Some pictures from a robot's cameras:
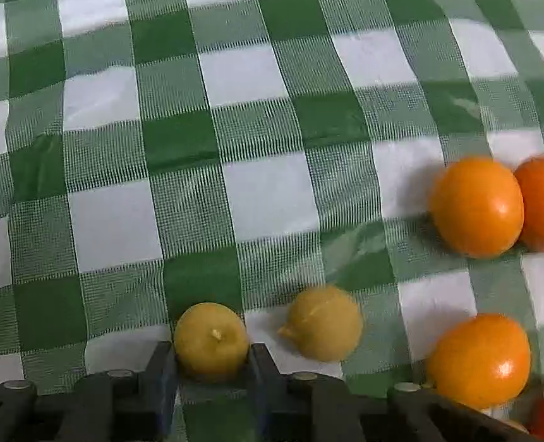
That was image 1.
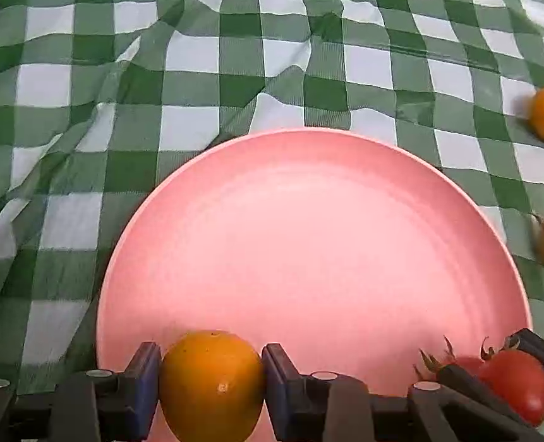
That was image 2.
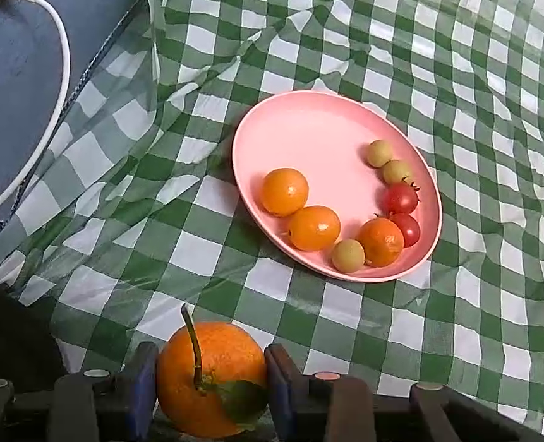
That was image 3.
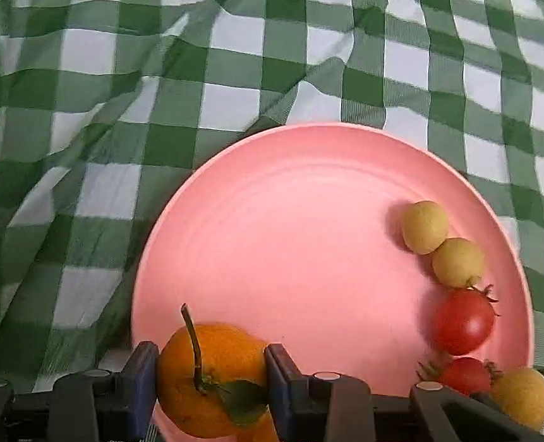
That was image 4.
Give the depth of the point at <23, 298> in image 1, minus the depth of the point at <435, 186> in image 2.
-0.073 meters
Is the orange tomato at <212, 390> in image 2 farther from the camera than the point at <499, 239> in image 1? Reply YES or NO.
NO
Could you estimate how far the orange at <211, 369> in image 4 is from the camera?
Approx. 0.127 meters
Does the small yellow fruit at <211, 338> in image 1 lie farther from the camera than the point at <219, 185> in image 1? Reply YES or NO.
NO
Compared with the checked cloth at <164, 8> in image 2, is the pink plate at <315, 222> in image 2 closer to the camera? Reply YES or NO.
YES
